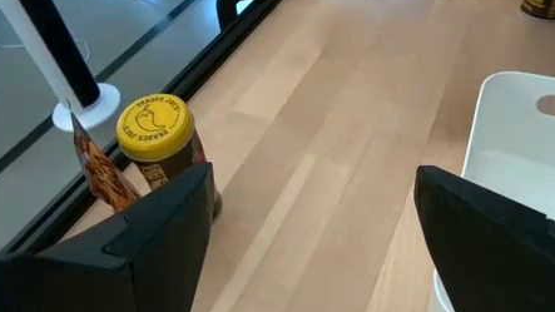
In a sideways sweep starting at the far left edge of the camera view, does the gripper line up with the yellow-lidded jar at <154, 132> before or after its current spot?
a. after
b. before
b
Pushed sideways the short way to the frame's border, which border does the packet at <102, 171> hit, left or right?
a. left
b. right
a
Could the gripper sweep through the whole right half of the photo and hit the packet at <102, 171>?
a. yes
b. no
b
